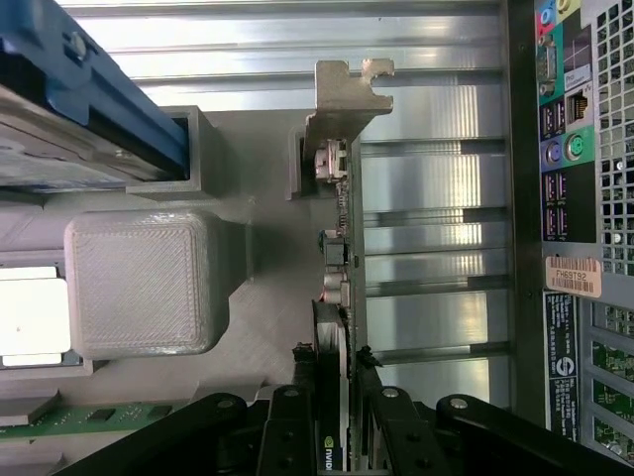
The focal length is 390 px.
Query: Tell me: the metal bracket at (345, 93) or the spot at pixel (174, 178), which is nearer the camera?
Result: the metal bracket at (345, 93)
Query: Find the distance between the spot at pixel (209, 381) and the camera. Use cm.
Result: approximately 21.5 cm
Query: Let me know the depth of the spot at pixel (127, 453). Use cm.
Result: approximately 7.9 cm
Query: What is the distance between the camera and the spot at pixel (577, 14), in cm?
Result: approximately 18.1 cm
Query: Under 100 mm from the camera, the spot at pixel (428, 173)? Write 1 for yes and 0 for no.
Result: 0
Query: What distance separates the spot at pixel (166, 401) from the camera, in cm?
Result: approximately 21.1 cm
